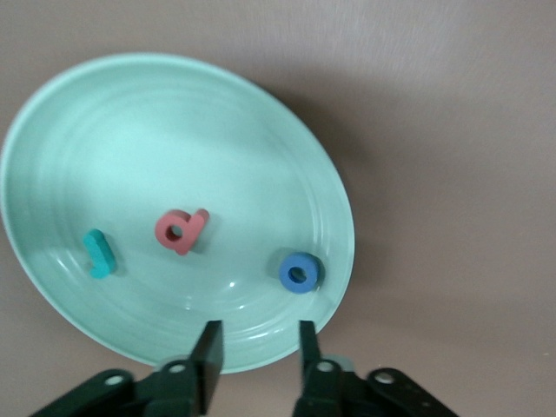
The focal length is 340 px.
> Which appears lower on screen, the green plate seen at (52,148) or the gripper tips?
In the picture, the gripper tips appear lower than the green plate seen at (52,148).
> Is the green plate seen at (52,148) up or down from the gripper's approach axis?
Shift up.
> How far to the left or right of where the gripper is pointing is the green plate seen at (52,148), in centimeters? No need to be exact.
From here, 11 centimeters to the left.
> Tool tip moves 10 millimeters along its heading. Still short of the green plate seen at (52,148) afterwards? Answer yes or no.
Yes
